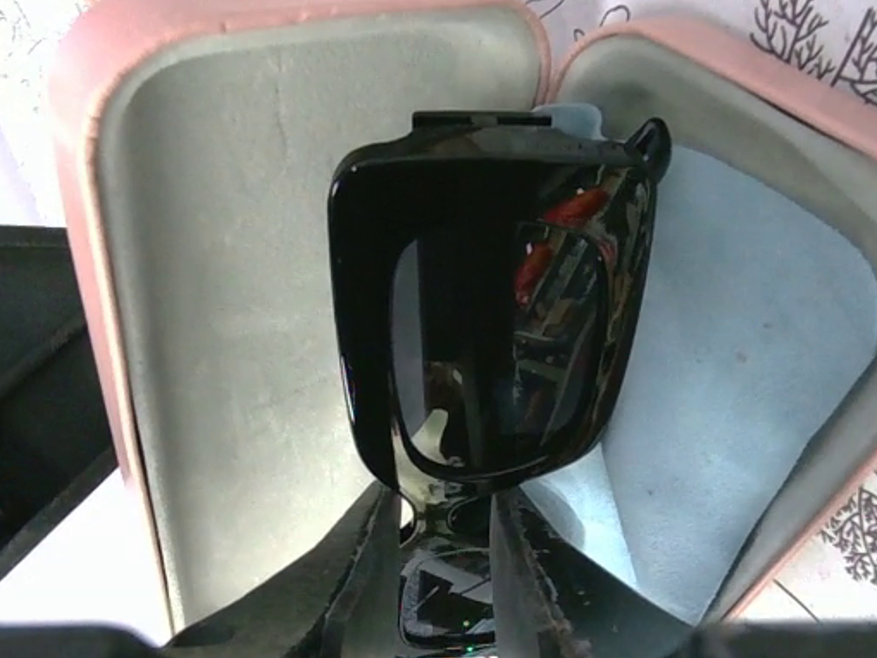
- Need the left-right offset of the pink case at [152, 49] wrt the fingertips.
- 1.2in to the left.
